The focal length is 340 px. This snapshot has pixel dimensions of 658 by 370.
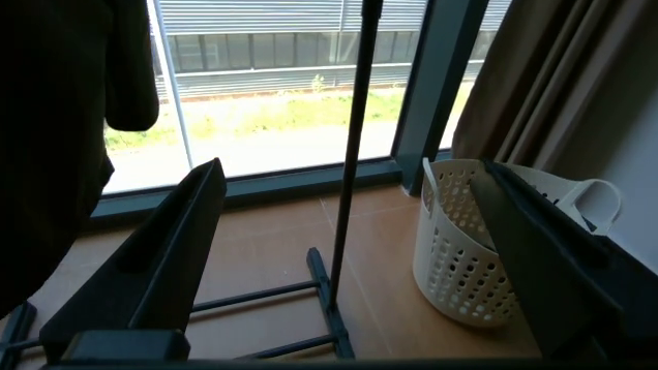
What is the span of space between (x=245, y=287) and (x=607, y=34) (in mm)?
1225

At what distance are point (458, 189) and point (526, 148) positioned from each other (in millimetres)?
391

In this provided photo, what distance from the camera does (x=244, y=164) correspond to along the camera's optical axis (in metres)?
1.391

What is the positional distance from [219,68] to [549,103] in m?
1.101

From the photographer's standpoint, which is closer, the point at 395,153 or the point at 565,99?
the point at 565,99

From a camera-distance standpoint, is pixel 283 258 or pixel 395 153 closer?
pixel 283 258

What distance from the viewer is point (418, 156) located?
1.305 m

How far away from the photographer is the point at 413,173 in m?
1.343

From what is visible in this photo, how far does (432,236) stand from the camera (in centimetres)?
84.3

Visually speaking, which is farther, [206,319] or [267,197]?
[267,197]

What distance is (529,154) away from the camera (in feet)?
3.985

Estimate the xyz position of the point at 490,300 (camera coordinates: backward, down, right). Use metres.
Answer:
(-0.827, 0.286, 0.400)

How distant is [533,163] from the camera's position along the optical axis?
121.9 cm

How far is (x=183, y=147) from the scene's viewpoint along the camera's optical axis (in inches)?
49.37

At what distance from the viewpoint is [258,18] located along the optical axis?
104.1 cm

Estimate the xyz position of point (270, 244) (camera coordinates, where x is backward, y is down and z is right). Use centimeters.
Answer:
(-104.2, 18.5, -18.2)

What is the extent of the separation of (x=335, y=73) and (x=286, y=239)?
63.4cm

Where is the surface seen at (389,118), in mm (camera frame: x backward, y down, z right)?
(-1441, -286, 258)

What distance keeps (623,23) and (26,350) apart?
66.48 inches

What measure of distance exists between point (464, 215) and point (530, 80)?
0.518 m

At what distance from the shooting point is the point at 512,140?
48.21 inches
